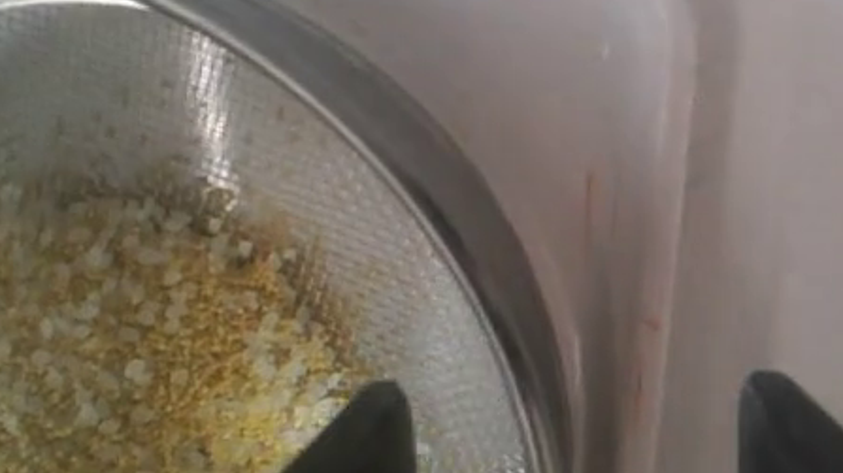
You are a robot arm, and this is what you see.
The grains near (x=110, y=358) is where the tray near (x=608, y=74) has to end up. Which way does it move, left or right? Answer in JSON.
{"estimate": "left"}
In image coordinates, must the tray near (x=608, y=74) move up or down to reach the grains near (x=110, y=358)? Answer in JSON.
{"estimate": "down"}
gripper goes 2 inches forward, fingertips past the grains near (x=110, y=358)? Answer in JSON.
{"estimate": false}
